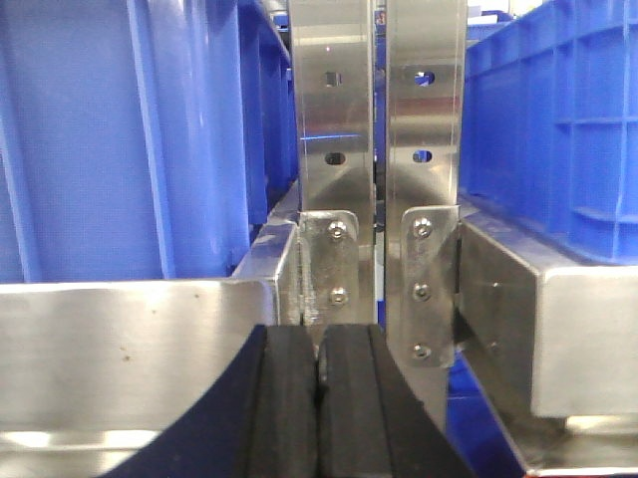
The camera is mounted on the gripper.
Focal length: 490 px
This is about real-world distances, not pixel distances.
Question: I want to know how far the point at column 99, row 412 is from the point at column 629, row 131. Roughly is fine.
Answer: 0.32 meters.

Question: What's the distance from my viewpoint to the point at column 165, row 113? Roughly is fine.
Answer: 0.24 meters.

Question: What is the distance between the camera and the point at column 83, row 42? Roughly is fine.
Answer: 0.23 meters.

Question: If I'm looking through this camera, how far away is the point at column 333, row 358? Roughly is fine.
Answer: 0.10 meters.

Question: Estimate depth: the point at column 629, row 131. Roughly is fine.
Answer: 0.28 meters.

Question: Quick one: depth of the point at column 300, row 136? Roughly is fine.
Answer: 0.33 meters.

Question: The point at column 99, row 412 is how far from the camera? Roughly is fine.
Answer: 0.23 meters.

